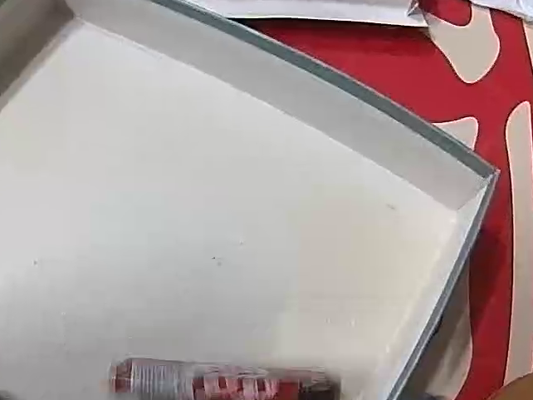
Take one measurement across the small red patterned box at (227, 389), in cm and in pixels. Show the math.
Physical size ≈ 7.7 cm
Opposite edges: (108, 382), (341, 397)
Size in pixels = √((341 − 108)² + (397 − 382)²) = 233 px
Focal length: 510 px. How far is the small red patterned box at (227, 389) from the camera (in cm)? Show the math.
Distance = focal length × physical size / size in pixels = 510 × 7.7 / 233 = 16.9 cm
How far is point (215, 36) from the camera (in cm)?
17.9
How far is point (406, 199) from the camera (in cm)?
18.3
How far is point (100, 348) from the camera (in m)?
0.173
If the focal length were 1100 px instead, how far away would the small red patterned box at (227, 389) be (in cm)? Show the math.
Distance = focal length × physical size / size in pixels = 1100 × 7.7 / 233 = 36.4 cm
